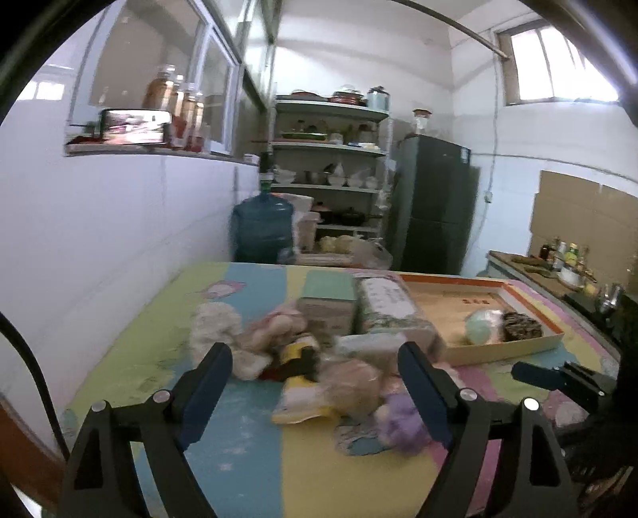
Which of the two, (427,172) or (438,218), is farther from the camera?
(438,218)

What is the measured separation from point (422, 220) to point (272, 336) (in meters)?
1.953

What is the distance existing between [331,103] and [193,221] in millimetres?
1763

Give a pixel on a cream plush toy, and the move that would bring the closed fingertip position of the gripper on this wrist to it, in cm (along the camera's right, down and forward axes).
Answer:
(215, 323), offset (-11.0, 1.5, 11.7)

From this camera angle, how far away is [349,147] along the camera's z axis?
5.873ft

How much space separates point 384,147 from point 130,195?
2109 millimetres

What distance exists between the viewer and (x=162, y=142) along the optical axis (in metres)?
0.329

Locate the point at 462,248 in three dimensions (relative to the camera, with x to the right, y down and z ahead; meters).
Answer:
(1.393, -0.283, 2.036)

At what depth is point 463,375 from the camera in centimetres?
24.5

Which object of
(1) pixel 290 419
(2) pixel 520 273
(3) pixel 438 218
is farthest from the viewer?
(3) pixel 438 218

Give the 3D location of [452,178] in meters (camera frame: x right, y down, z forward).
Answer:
(1.145, -0.842, 1.721)

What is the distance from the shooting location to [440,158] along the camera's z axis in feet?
5.386

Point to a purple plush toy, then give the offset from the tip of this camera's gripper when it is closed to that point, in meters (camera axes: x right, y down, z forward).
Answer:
[399, 422], offset (0.066, 0.082, 0.033)

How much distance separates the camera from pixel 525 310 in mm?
373

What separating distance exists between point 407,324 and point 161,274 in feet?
1.470

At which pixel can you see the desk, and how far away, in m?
(239, 458), 0.152 m

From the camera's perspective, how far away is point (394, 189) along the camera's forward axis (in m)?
2.153

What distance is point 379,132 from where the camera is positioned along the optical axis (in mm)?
1988

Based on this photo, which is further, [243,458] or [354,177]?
[354,177]

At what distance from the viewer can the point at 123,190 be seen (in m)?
0.269
